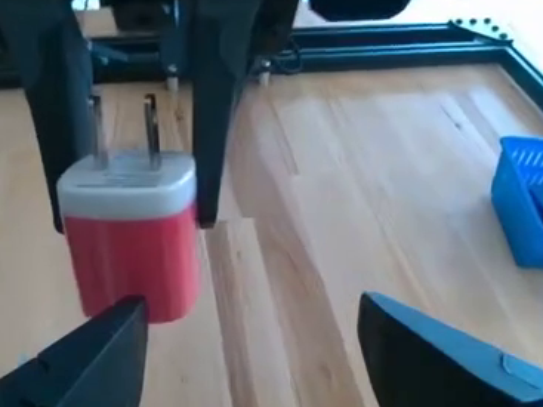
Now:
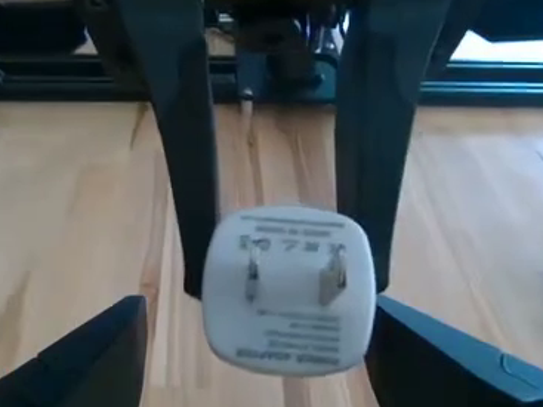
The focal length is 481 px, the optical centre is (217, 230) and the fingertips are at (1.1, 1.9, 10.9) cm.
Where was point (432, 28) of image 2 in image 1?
[249, 13]
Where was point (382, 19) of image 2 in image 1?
[209, 5]
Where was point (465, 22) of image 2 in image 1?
[288, 6]
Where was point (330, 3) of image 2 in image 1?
out of view
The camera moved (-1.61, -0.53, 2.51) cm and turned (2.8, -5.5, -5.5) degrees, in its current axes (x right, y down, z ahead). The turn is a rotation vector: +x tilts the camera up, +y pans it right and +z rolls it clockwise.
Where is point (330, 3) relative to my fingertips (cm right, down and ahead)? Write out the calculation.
In image 1: out of view, so can't triangulate
Depth by eye ≈ 13.3 cm
Right of the camera = (x − centre x) × depth / focal length = (330 − 217) × 13.3 / 481 = 3.1 cm
Down from the camera = (y − centre y) × depth / focal length = (3 − 230) × 13.3 / 481 = -6.3 cm
Offset = (right, down, depth) − fingertips = (3.1, -6.3, 13.3) − (1.1, 1.9, 10.9) = (2.0, -8.2, 2.4) cm
Between the fingers? no
